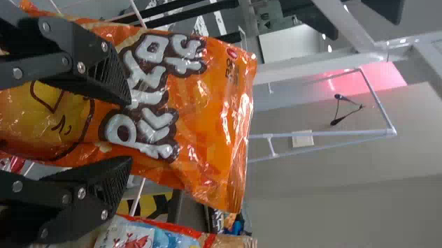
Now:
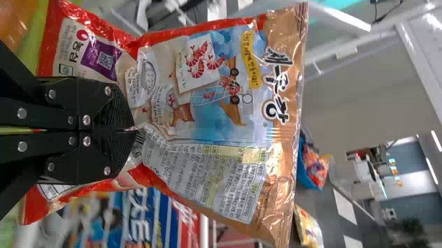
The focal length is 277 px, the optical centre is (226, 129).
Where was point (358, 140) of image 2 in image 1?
[299, 241]
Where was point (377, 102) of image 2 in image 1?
[326, 201]
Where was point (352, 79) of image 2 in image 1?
[304, 171]
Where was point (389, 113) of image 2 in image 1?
[336, 217]
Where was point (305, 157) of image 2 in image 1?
out of view
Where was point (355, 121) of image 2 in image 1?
[300, 217]
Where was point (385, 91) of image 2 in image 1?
[335, 190]
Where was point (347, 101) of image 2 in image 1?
[296, 193]
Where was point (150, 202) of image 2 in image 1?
out of view
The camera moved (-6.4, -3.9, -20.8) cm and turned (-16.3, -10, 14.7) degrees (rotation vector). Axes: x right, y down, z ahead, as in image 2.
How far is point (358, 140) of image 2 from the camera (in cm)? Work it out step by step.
In image 1: (299, 241)
Lens distortion: small
Corrected for the turn = (299, 241) rotated by (16.3, 10, -14.7) degrees = (364, 134)
Shift in x = 364 − 358 = 6 px, too small to triangulate
Depth ≈ 188.8 cm
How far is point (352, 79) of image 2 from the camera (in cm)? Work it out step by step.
In image 1: (304, 171)
Lens distortion: small
Corrected for the turn = (304, 171) rotated by (16.3, 10, -14.7) degrees = (359, 63)
Shift in y = 63 − 79 = -16 px
Pixels from centre = 63 − 129 = -66 px
Depth = (focal length × move down − pixels from centre × move ahead) / shift = (277 × (-3.9) − (-66) × (-20.8)) / (-16) = (-1080.3 − 1372.8) / (-16) = -2453.1 / (-16) = 153.3 cm
